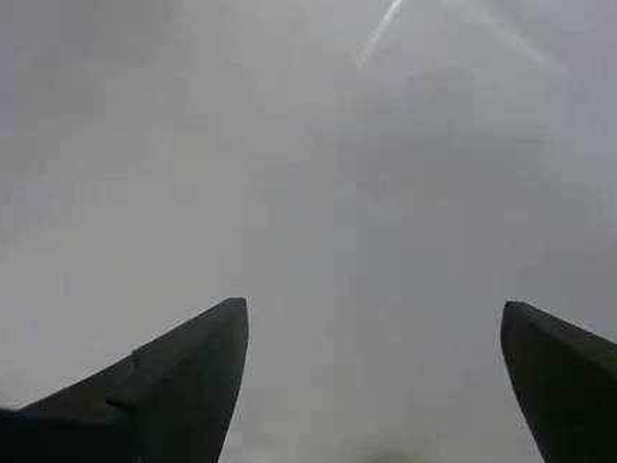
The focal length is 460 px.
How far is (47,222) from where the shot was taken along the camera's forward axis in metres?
0.285

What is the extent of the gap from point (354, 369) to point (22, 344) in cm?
22.4

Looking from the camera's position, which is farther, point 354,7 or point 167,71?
point 167,71

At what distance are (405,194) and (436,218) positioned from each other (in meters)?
0.020

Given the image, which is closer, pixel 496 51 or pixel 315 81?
pixel 496 51

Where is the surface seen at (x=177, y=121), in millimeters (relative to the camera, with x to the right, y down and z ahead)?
(-69, -58, 247)

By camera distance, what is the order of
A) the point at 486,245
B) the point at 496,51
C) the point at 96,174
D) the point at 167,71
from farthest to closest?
the point at 96,174, the point at 167,71, the point at 486,245, the point at 496,51

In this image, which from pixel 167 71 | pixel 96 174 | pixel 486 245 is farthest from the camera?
pixel 96 174

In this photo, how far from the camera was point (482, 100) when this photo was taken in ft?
0.674

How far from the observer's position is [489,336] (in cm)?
23.2

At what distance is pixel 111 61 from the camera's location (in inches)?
9.75

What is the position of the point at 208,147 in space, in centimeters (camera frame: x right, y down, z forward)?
(-5.2, -4.4, 24.6)

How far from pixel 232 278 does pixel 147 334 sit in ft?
0.236

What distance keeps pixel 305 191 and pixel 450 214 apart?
0.243 ft

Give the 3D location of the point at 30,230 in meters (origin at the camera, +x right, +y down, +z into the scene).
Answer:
(-0.169, -0.001, 0.290)

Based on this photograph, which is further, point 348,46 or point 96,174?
point 96,174

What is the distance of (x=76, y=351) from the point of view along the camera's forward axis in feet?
1.002

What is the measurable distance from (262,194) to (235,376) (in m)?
0.157

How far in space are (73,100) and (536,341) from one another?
262 millimetres

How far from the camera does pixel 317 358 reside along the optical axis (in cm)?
26.1

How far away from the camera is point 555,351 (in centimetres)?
8.1

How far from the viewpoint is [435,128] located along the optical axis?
0.214 metres

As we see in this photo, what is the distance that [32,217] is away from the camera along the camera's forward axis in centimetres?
28.7
